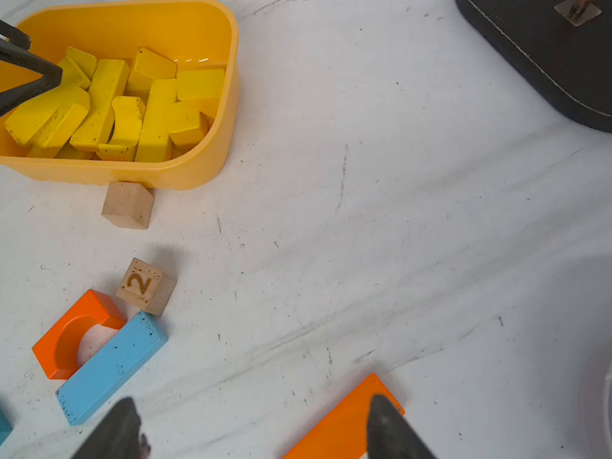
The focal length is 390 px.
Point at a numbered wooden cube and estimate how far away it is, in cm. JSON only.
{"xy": [146, 283], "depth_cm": 29.8}
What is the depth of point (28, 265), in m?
0.36
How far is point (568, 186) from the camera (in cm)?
29.3
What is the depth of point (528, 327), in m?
0.26
